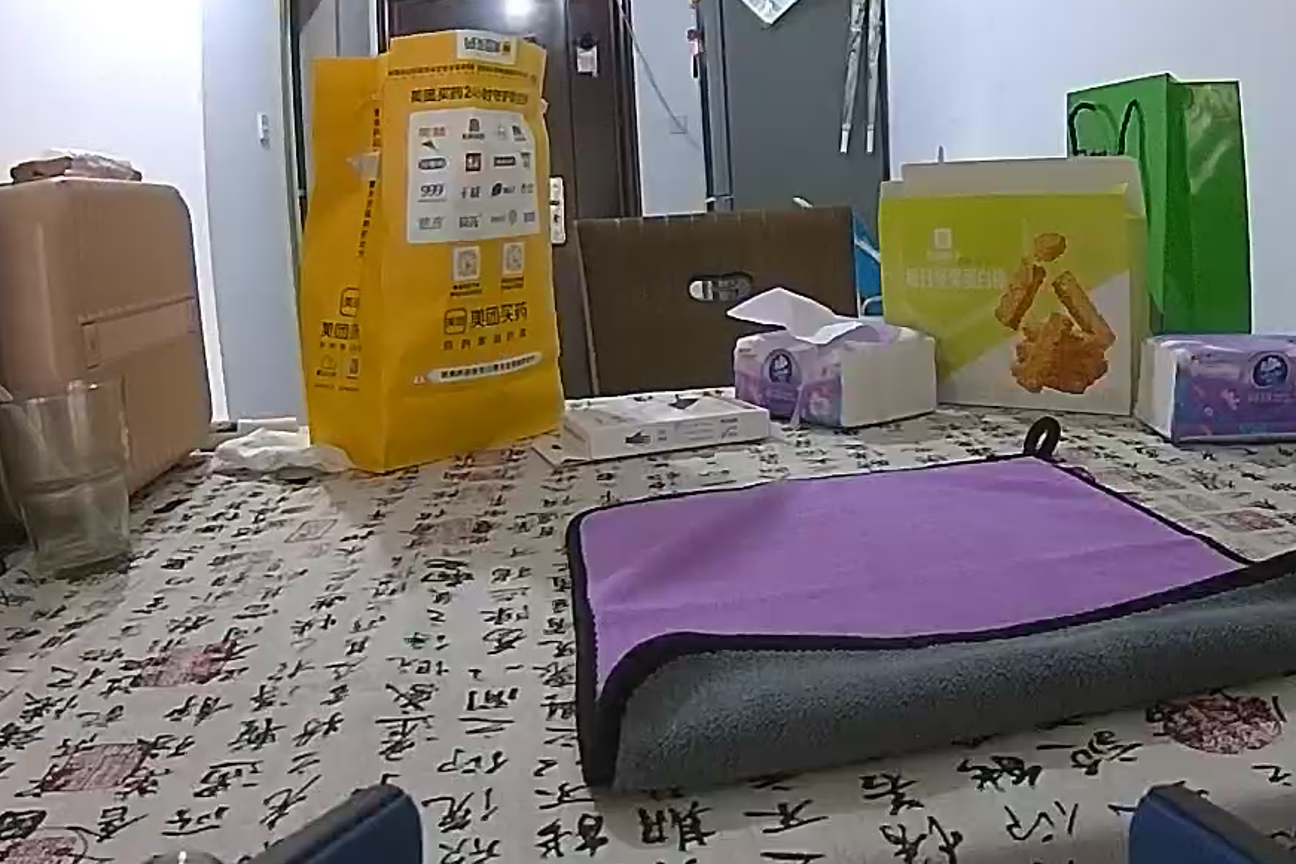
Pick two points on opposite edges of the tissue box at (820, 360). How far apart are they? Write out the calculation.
Physical span ≈ 16.0 cm
Endpoints: (735, 349), (937, 376)
Span in pixels = √((937 − 735)² + (376 − 349)²) = 204 px
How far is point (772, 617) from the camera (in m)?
0.43
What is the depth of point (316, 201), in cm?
75.1
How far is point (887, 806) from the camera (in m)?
0.30
